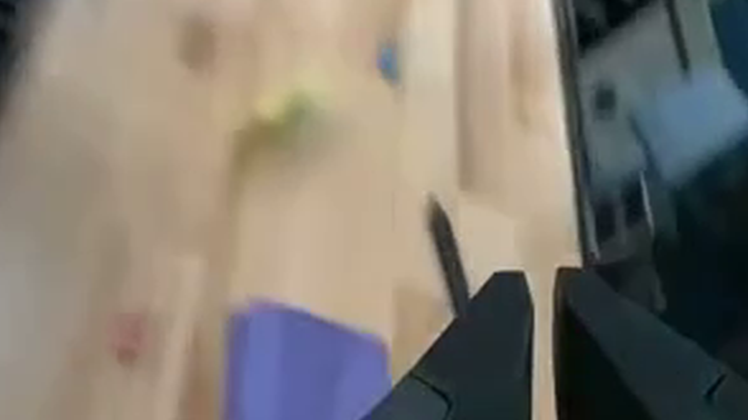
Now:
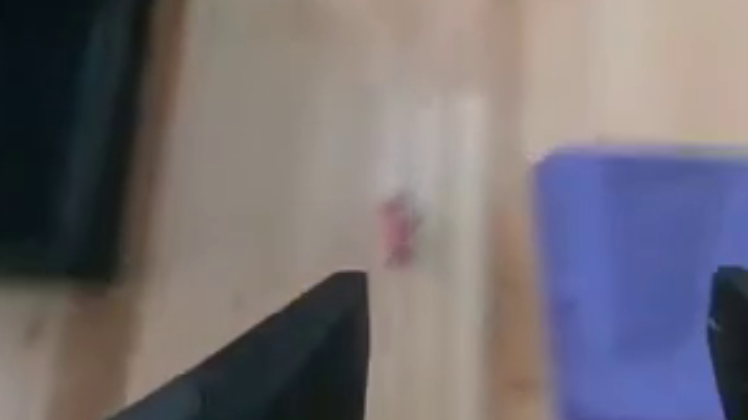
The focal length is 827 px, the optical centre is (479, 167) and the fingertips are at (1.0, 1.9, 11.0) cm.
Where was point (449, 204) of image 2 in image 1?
[166, 327]
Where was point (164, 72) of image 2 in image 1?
out of view
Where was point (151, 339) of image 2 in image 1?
out of view
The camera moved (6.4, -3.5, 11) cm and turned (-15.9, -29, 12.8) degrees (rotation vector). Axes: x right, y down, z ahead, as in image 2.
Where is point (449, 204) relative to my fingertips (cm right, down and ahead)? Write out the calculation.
Match in image 1: (166, 327)
Lens distortion: small
With the camera's turn undone = (166, 327) rotated by (15.9, 29, -12.8) degrees = (615, 105)
Parallax in x = 615 − 449 = 166 px
Pixels from centre = 615 − 479 = 136 px
Depth = (focal length × move right − pixels from centre × move ahead) / parallax = (827 × 6.4 − 136 × 11) / 166 = (5292.8 − 1496) / 166 = 3796.8 / 166 = 22.9 cm
Right of the camera = (x − centre x) × depth / focal length = (449 − 479) × 22.9 / 827 = -0.8 cm
Down from the camera = (y − centre y) × depth / focal length = (204 − 167) × 22.9 / 827 = 1.0 cm
Offset = (right, down, depth) − fingertips = (-0.8, 1.0, 22.9) − (1.0, 1.9, 11.0) = (-1.8, -0.9, 11.9) cm
Would closing now pinch that exact spot? no
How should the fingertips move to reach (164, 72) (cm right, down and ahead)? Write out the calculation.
Match in image 1: out of view, so can't triangulate
Depth by eye ≈ 23.1 cm
Right of the camera = (x − centre x) × depth / focal length = (164 − 479) × 23.1 / 827 = -8.8 cm
Down from the camera = (y − centre y) × depth / focal length = (72 − 167) × 23.1 / 827 = -2.7 cm
Offset = (right, down, depth) − fingertips = (-8.8, -2.7, 23.1) − (1.0, 1.9, 11.0) = (-9.8, -4.6, 12.1) cm
Would closing now pinch that exact spot? no
